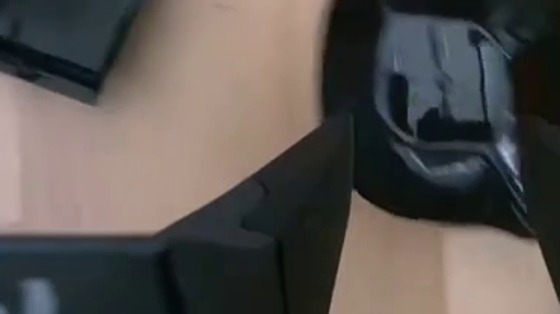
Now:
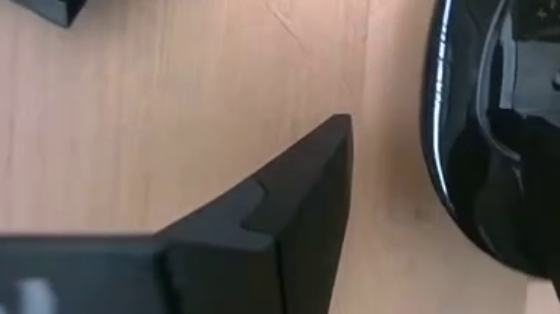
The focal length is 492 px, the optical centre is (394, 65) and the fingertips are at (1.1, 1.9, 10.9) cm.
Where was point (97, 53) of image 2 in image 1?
[119, 119]
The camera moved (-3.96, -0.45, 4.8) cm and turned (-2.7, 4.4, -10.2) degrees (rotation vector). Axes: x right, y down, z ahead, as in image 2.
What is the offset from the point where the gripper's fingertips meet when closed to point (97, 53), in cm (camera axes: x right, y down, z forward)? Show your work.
Same point in image 1: (119, 119)
Lens distortion: small
Corrected for the turn = (119, 119) rotated by (2.7, -4.4, 10.2) degrees = (64, 43)
Shift in x = 64 - 97 = -33 px
Pixels from centre = 64 - 394 = -330 px
Depth = (focal length * move right - pixels from centre * move ahead) / shift = (492 * (-3.96) - (-330) * 4.8) / (-33) = (-1948.32 - (-1584)) / (-33) = -364.32 / (-33) = 11.0 cm
Right of the camera = (x - centre x) * depth / focal length = (97 - 394) * 11.0 / 492 = -6.6 cm
Down from the camera = (y - centre y) * depth / focal length = (53 - 65) * 11.0 / 492 = -0.3 cm
Offset = (right, down, depth) - fingertips = (-6.6, -0.3, 11.0) - (1.1, 1.9, 10.9) = (-7.7, -2.2, 0.1) cm
Would the fingertips close on that exact spot? no
